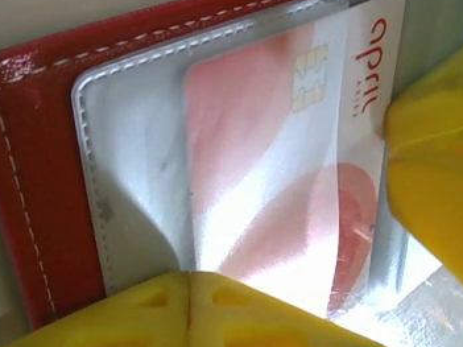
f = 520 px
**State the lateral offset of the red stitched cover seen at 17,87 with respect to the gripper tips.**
It comes to 0.021 meters left.

